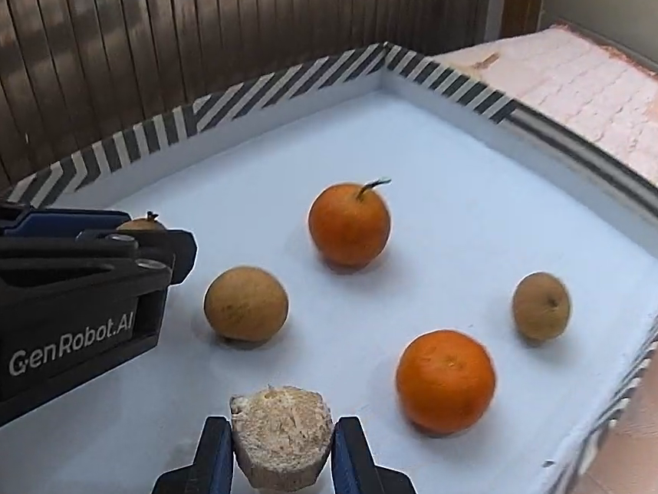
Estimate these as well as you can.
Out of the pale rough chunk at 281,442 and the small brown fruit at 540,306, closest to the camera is the pale rough chunk.
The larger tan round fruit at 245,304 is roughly 2.8 centimetres across.
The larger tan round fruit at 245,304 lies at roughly 15.3 centimetres from the camera.
